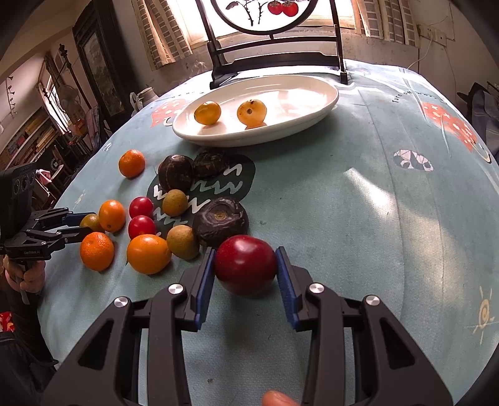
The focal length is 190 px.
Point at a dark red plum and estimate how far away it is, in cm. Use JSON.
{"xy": [244, 265], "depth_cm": 10.0}
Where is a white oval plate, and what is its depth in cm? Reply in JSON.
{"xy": [249, 139], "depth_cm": 18.5}
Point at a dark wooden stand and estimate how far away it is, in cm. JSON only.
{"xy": [274, 62], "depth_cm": 40.7}
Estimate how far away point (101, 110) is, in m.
1.35
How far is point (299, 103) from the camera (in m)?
0.26
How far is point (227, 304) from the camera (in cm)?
12.0
